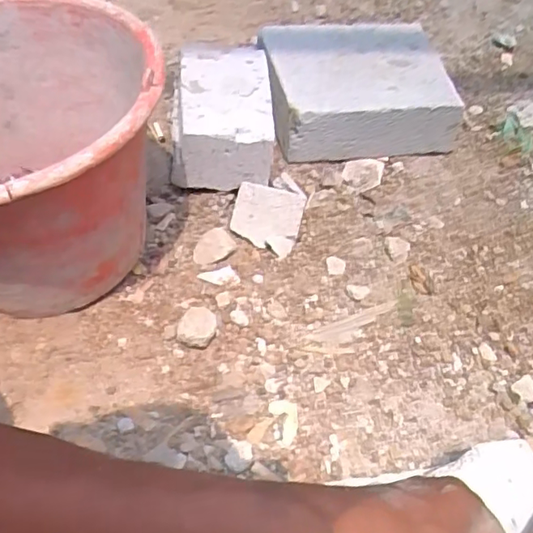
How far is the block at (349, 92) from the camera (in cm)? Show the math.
Edges: (271, 97), (460, 97)
Actual size ~ 25.1 cm
Size in pixels = 460 - 271 = 189 px
Focal length ~ 570 px
Distance = focal length * actual size / size in pixels = 570 * 25.1 / 189 = 75.7 cm
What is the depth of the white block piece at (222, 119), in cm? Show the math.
Edges: (222, 48), (222, 191)
Actual size ~ 17.4 cm
Size in pixels = 191 - 48 = 143 px
Distance = focal length * actual size / size in pixels = 570 * 17.4 / 143 = 69.4 cm
